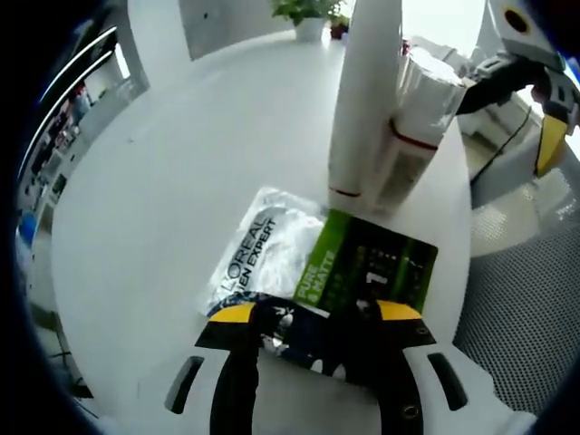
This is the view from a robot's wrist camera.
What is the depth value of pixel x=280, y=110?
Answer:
It's about 23.3 cm away.
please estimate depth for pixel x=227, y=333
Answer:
Roughly 7.5 cm.
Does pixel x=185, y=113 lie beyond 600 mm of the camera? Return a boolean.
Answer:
false
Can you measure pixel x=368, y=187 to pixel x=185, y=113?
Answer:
That's roughly 35.4 cm.
